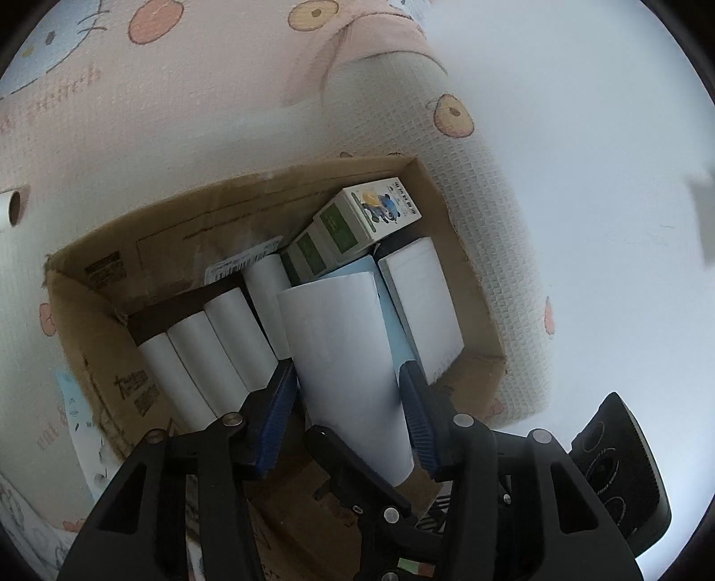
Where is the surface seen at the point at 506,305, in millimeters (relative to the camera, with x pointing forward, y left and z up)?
(279, -176, -9)

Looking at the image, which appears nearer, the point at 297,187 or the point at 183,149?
the point at 297,187

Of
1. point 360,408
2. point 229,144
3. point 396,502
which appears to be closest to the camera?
point 396,502

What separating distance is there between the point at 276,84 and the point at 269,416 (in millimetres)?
432

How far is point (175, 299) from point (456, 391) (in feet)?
0.956

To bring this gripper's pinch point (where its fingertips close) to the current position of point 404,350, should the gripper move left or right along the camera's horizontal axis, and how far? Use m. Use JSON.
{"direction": "right", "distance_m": 0.048}

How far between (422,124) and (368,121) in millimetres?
74

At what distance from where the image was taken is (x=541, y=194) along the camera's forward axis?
0.931 ft

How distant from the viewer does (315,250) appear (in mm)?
252

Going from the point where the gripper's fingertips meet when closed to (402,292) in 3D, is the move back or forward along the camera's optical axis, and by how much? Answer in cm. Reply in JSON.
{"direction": "forward", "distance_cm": 11.0}

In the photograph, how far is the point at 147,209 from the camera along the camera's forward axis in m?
0.092

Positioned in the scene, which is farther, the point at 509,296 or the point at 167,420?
the point at 509,296

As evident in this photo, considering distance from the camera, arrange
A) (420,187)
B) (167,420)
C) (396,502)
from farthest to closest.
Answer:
1. (420,187)
2. (167,420)
3. (396,502)

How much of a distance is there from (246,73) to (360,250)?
1.044ft

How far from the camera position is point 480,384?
259 mm

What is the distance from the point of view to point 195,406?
20.7 cm

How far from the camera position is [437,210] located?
0.256 meters

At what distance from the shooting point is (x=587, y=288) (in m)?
0.289

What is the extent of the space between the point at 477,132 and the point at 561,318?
27.5cm

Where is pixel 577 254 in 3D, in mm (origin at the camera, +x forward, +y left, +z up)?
(288, -316, 62)

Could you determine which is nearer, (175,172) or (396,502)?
(396,502)

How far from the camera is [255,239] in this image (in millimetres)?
204

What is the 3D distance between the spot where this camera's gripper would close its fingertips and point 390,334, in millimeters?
117

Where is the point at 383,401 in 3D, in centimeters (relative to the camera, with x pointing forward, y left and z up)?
(11.3, -1.3, -4.4)

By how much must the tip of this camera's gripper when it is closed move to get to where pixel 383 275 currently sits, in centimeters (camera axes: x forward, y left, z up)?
(11.0, -2.8, 5.5)

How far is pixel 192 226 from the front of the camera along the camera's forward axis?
12.7 cm

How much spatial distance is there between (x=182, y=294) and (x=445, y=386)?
0.281m
